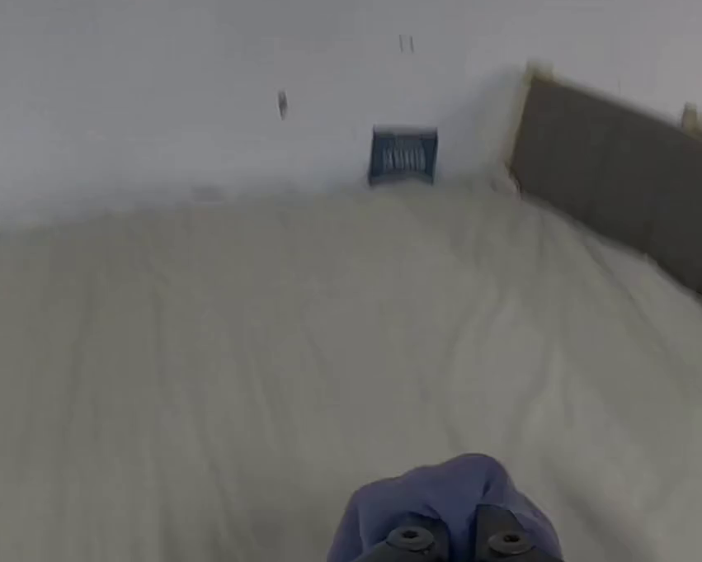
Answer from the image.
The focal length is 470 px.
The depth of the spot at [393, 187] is 106.9 cm.
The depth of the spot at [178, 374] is 50.1 cm.
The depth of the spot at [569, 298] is 66.1 cm.
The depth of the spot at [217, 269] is 69.6 cm.
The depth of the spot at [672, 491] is 37.4 cm.
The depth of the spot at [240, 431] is 44.1 cm.
